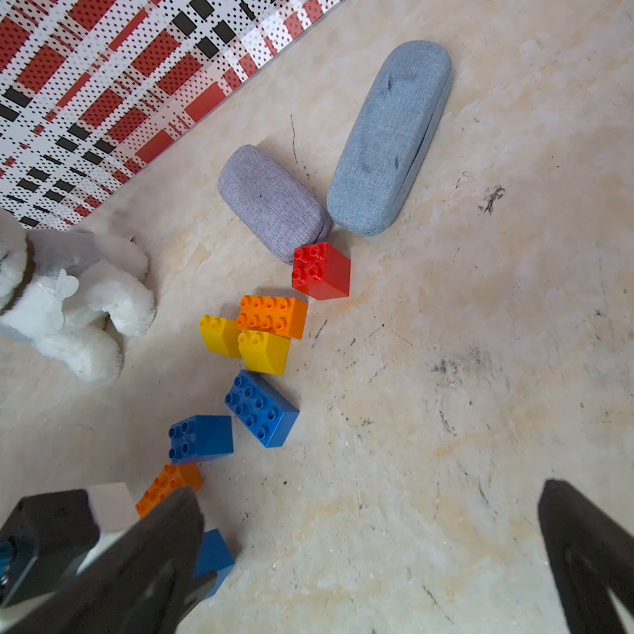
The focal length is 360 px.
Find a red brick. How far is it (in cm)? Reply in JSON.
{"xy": [322, 270], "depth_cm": 28.0}
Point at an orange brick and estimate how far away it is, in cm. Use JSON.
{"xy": [271, 317], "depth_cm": 31.6}
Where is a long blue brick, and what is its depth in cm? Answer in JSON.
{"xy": [261, 408], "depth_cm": 29.3}
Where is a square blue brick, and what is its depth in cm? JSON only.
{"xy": [201, 439], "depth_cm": 30.3}
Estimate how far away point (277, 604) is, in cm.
26.9
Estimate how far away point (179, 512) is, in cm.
8.7
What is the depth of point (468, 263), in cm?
26.6
